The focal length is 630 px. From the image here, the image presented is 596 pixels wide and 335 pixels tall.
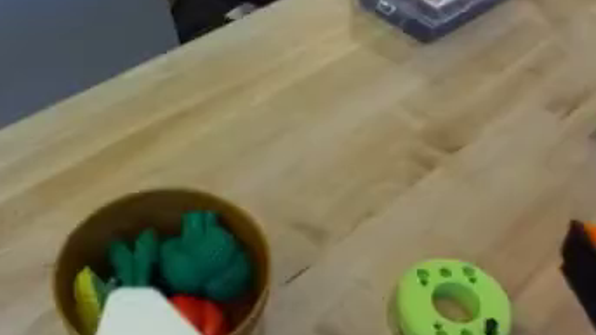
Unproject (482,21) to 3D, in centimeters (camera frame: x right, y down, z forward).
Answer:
(22.9, -18.0, 81.6)

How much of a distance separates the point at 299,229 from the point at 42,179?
0.787 feet

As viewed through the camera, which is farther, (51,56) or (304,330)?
(51,56)

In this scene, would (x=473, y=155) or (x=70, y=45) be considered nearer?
(x=473, y=155)

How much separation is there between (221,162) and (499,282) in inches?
10.71

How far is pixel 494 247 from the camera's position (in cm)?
55.9

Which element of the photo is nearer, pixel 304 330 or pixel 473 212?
pixel 304 330

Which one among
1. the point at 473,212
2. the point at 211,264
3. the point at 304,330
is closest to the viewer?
the point at 211,264

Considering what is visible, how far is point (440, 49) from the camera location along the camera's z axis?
766 mm

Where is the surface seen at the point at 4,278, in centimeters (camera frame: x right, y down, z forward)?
(-23.5, 8.9, 49.1)

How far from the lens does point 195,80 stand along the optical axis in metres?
0.689

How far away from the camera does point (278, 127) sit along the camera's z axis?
64.6cm

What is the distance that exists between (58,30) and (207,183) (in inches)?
45.87

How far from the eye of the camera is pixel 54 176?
0.574 metres

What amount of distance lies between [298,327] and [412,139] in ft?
0.830

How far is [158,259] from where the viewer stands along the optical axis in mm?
426

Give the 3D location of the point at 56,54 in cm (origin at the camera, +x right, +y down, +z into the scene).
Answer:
(-60.4, -28.1, 158.6)

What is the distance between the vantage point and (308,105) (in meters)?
0.675

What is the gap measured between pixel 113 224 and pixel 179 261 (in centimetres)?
5.8

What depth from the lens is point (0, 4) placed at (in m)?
1.435

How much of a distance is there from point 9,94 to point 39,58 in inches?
4.57

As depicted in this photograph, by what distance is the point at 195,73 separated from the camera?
69.9 cm

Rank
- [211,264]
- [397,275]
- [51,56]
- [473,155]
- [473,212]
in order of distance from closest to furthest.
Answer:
[211,264]
[397,275]
[473,212]
[473,155]
[51,56]
